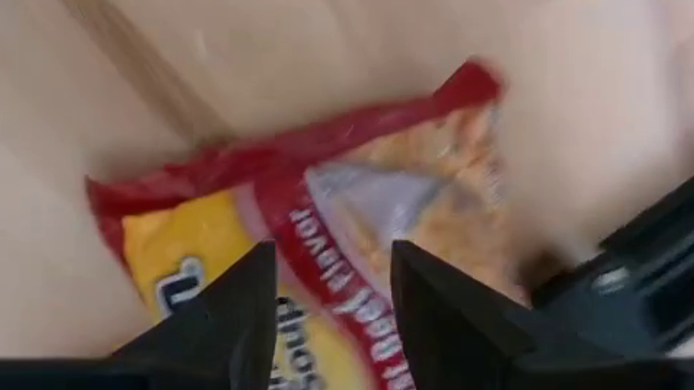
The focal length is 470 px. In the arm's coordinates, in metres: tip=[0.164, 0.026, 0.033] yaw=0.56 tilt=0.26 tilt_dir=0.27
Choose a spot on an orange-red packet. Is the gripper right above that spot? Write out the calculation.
Orange-red packet: at (335, 262)
Where the gripper would land: (327, 235)
Offset right in the picture ≈ 0.002 m
Offset up in the picture ≈ -0.007 m
Picture right, in the arm's axes = (cos(yaw), sin(yaw)) = (cos(0.56), sin(0.56)) = (0.847, 0.531)
Picture up, in the arm's axes = (-sin(yaw), cos(yaw)) = (-0.531, 0.847)
Move = offset right * picture right + offset up * picture up = 0.002 * (0.847, 0.531) + (-0.007) * (-0.531, 0.847) = (0.005, -0.005) m
Target = tip + move = (0.164, 0.026) + (0.005, -0.005) = (0.169, 0.021) m
Distance to move = sqrt(0.005^2 + (-0.005)^2) = 0.007 m
Lined up (within 0.02 m)? 0.007 < 0.02, so yes
